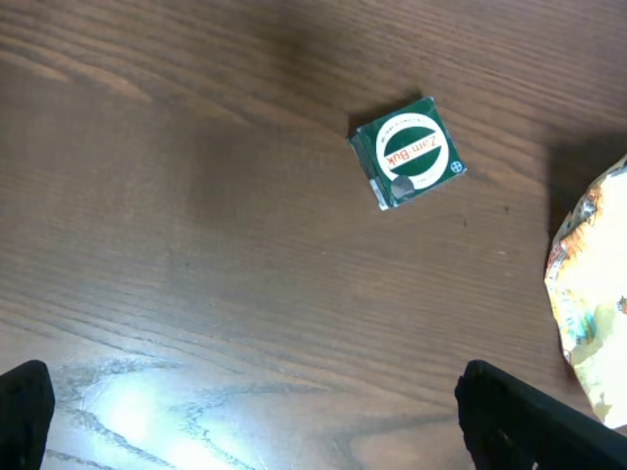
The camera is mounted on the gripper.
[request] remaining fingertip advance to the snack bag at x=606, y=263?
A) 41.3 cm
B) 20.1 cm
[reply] B
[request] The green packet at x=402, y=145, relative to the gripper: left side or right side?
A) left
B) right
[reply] B
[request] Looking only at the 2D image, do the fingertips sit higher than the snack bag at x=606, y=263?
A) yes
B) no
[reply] B
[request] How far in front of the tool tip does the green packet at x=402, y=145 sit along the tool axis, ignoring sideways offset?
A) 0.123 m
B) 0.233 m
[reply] B
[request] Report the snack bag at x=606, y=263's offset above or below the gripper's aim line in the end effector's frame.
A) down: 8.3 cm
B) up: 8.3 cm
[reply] A
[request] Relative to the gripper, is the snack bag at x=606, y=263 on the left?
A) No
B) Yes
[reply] A
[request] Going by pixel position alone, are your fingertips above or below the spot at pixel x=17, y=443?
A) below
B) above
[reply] B
